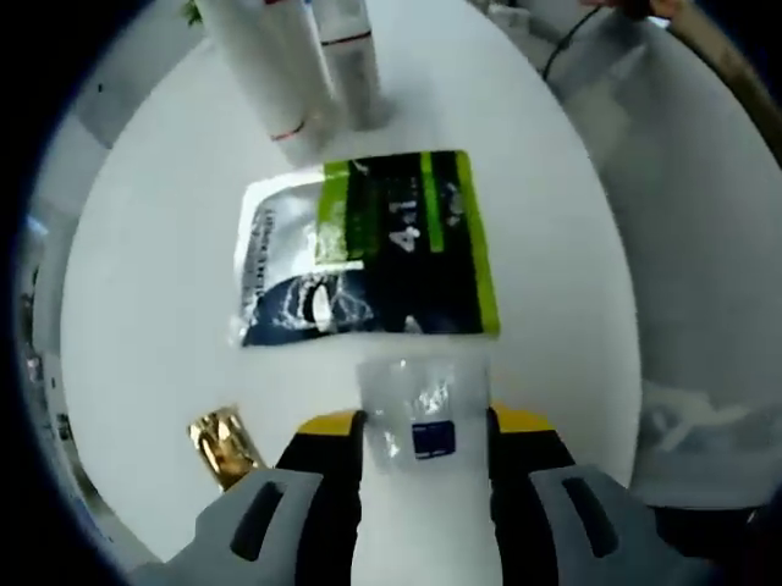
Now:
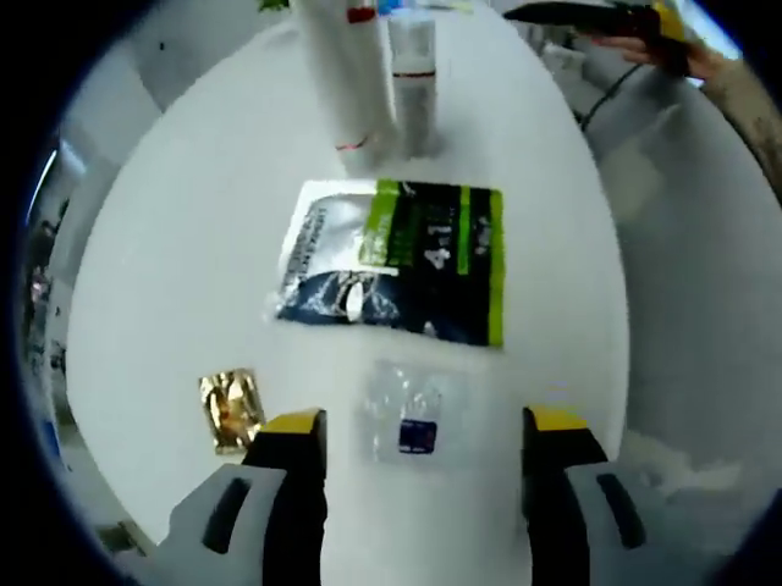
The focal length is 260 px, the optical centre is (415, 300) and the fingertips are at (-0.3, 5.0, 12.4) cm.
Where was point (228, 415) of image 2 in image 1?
[224, 458]
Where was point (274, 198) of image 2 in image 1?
[217, 211]
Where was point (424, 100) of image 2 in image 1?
[361, 64]
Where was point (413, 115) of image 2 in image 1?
[352, 84]
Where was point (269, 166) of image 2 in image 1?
[209, 179]
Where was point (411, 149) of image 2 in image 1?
[356, 123]
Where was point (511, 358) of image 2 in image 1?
[509, 343]
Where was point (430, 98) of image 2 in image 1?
[368, 62]
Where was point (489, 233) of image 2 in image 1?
[460, 200]
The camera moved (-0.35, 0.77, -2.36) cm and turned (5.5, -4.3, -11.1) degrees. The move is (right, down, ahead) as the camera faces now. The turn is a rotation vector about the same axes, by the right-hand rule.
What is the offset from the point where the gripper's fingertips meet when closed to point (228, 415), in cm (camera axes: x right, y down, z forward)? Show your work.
Same point in image 1: (224, 458)
Lens distortion: too large to triangulate
Depth by eye ≈ 14.1 cm
Right of the camera ≈ -13.9 cm
Down from the camera ≈ 8.6 cm
From the fingertips = (right, down, depth) − fingertips = (-13.9, 8.6, 14.1) − (-0.3, 5.0, 12.4) = (-13.6, 3.6, 1.7) cm
Between the fingers? no
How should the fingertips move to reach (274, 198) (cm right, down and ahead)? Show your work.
Same point in image 1: (217, 211)
Lens distortion: too large to triangulate
Depth by eye ≈ 19.1 cm
Right of the camera ≈ -12.5 cm
Down from the camera ≈ -9.0 cm
From the fingertips = (right, down, depth) − fingertips = (-12.5, -9.0, 19.1) − (-0.3, 5.0, 12.4) = (-12.2, -14.0, 6.7) cm
Between the fingers? no
